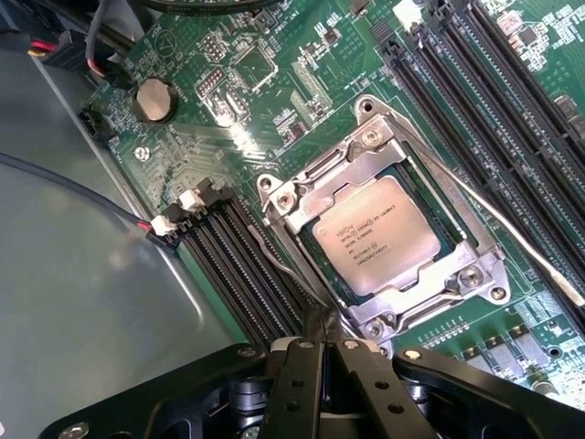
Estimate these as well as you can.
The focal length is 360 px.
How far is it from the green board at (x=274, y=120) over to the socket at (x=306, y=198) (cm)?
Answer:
3.9 cm or so.
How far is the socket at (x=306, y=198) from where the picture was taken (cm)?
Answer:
Roughly 15.7 cm from the viewpoint.
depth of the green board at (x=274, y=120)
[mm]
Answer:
Roughly 164 mm.
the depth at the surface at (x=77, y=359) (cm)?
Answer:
It's roughly 12.0 cm from the lens.
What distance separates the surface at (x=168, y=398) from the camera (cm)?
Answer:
Its depth is about 7.9 cm.
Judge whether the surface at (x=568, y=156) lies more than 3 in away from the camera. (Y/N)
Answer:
Y
